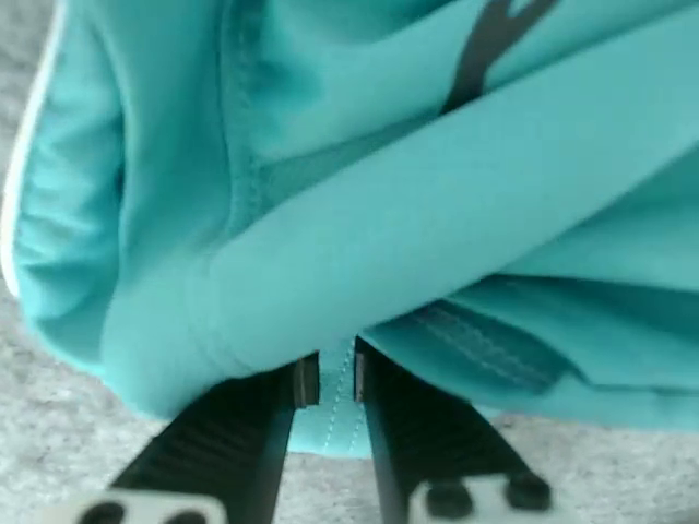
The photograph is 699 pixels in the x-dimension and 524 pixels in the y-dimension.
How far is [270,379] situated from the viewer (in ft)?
0.357

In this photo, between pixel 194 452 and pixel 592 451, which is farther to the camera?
pixel 592 451

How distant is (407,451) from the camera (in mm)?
88

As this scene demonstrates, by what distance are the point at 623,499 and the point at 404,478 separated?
202 mm

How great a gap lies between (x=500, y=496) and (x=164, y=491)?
0.052m

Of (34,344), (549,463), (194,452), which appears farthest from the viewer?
(549,463)

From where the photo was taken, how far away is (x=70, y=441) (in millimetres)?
174

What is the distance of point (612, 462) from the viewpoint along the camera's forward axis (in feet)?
0.623

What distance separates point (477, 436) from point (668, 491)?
7.58 inches

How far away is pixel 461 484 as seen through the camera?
0.078 m

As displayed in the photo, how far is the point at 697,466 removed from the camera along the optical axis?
197 millimetres

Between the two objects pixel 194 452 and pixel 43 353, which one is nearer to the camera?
pixel 194 452

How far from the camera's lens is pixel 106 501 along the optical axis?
0.073 m

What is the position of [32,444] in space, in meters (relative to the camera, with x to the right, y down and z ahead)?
(-0.108, 0.066, 0.175)

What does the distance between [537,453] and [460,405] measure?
0.105 m

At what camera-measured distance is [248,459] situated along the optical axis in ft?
0.288

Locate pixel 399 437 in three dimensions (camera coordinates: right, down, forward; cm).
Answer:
(1.1, 3.3, 9.2)

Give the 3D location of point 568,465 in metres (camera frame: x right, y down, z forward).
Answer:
(0.088, 0.079, 0.192)

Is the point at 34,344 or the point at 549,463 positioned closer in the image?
the point at 34,344

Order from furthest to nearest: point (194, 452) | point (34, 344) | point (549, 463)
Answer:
point (549, 463) → point (34, 344) → point (194, 452)

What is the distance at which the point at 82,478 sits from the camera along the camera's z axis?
196mm

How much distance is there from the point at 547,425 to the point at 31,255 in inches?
6.08

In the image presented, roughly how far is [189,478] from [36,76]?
0.079m
